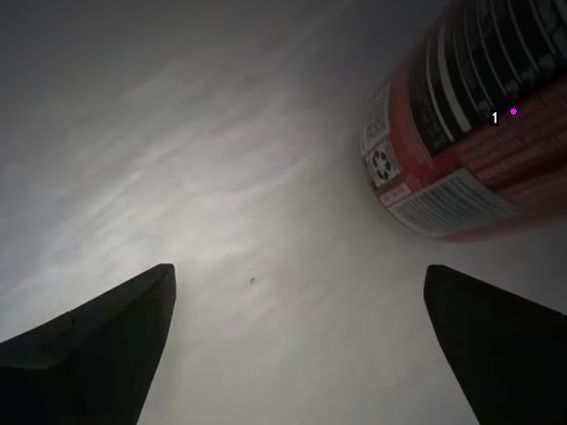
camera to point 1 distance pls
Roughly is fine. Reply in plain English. That's 0.08m.
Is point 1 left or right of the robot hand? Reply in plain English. Right.
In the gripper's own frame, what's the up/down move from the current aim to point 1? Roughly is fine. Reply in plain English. It's 0.05m up.
